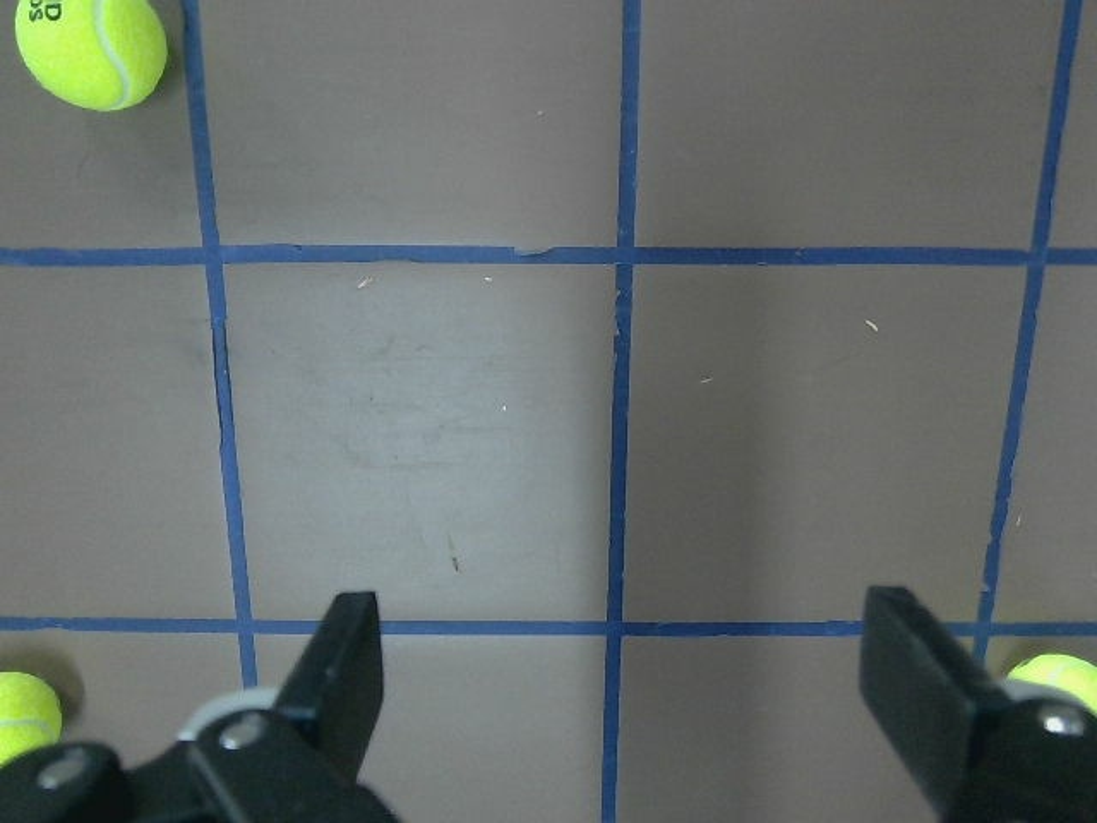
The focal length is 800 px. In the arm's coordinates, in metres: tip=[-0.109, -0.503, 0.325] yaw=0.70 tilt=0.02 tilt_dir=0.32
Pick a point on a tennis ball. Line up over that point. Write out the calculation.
Tennis ball: pixel (96, 52)
Spot straight below the gripper: (584, 357)
Gap right in the image ≈ -0.235 m
Gap up in the image ≈ 0.164 m
Image right, in the arm's axes = (cos(yaw), sin(yaw)) = (cos(0.70), sin(0.70)) = (0.765, 0.644)
Image up, in the arm's axes = (-sin(yaw), cos(yaw)) = (-0.644, 0.765)
Move = gap right × image right + gap up × image up = -0.235 × (0.765, 0.644) + 0.164 × (-0.644, 0.765) = (-0.285, -0.026) m
Target = tip + move = (-0.109, -0.503) + (-0.285, -0.026) = (-0.394, -0.529) m
Distance to move = √((-0.285)² + (-0.026)²) = 0.286 m
Lined up before the move (within 0.02 m)? 0.286 ≥ 0.02, so no
